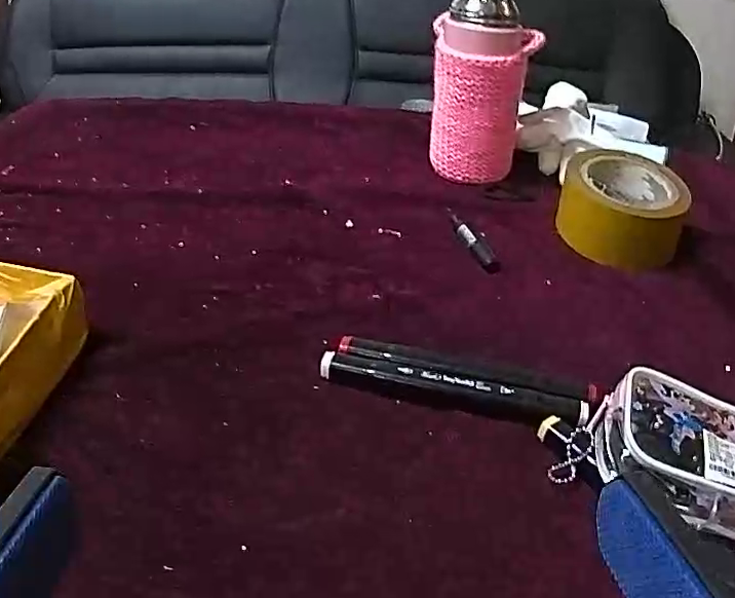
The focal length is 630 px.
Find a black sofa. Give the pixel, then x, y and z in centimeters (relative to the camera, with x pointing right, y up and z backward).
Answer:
(307, 35), at (-14.0, 63.2, -142.0)

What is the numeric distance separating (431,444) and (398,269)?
0.532 feet

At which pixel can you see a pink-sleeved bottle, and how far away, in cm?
(476, 97), 51.3 cm

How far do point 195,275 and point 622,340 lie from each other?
11.47 inches

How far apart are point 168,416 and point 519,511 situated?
185 millimetres

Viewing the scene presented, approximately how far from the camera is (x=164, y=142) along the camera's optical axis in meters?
0.62

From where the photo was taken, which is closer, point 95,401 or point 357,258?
point 95,401

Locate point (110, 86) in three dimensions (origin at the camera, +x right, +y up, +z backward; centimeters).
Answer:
(-65.4, 54.3, -145.5)

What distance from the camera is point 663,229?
17.41 inches

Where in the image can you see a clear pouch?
[697,451]

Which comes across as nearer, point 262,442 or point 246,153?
point 262,442

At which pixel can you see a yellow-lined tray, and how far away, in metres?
[45,364], 0.313 metres

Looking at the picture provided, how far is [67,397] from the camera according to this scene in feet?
1.05

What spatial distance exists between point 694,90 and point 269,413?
5.104 ft

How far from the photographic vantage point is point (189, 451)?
0.30 m

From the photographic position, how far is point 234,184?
54.0 centimetres

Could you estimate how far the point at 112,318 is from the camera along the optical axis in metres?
0.38

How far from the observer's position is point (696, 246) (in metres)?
0.48

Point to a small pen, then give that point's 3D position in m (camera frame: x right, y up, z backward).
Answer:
(476,240), at (0.082, 0.043, -0.465)

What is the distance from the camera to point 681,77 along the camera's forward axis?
1405 mm

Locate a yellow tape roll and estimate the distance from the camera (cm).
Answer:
(620, 210), 43.9 cm

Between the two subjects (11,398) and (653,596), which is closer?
(653,596)

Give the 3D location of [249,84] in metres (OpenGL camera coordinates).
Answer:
(-0.284, 0.522, -1.459)
